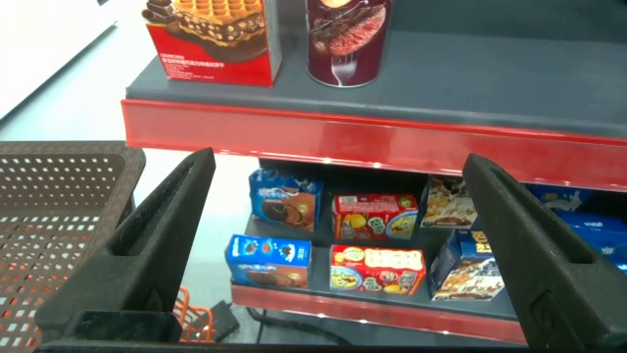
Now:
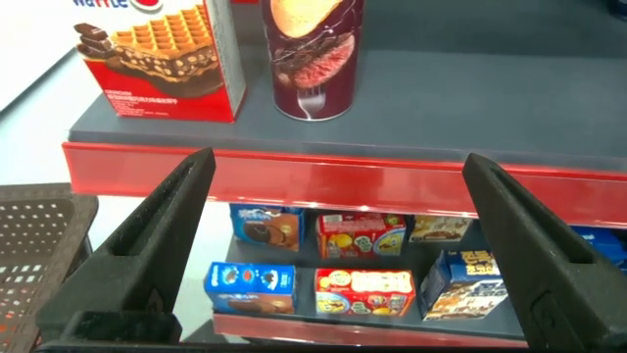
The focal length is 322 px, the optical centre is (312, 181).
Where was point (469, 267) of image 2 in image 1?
[479, 245]
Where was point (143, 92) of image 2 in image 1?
[194, 56]
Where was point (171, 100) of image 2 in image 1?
[219, 64]
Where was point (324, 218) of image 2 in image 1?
[340, 198]
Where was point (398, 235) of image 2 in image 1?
[410, 218]
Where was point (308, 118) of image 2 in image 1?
[339, 84]
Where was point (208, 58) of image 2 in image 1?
[256, 24]
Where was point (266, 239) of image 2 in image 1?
[283, 218]
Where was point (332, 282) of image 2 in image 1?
[346, 258]
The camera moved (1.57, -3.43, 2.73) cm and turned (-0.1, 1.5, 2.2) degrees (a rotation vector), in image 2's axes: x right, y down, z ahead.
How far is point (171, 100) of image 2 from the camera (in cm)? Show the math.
Same point in image 1: (219, 64)
Lens distortion: small
With the camera's turn undone = (219, 64) rotated by (0.1, -1.5, -2.2) degrees = (205, 66)
Shift in x = 205 - 171 = 34 px
Pixels from centre = 205 - 312 = -107 px
Depth = (focal length * move right - pixels from centre * move ahead) / shift = (322 * 1.57 - (-107) * 2.73) / 34 = (505.54 - (-292.11)) / 34 = 797.65 / 34 = 23.5 cm
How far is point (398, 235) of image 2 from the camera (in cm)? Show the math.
Same point in image 1: (410, 218)
Lens distortion: small
With the camera's turn undone = (410, 218) rotated by (0.1, -1.5, -2.2) degrees = (402, 214)
Shift in y = 214 - 235 = -21 px
Pixels from centre = 214 - 181 = 33 px
Depth = (focal length * move down - pixels from centre * move ahead) / shift = (322 * (-3.43) - 33 * 2.73) / (-21) = (-1104.46 - 90.09) / (-21) = -1194.55 / (-21) = 56.9 cm
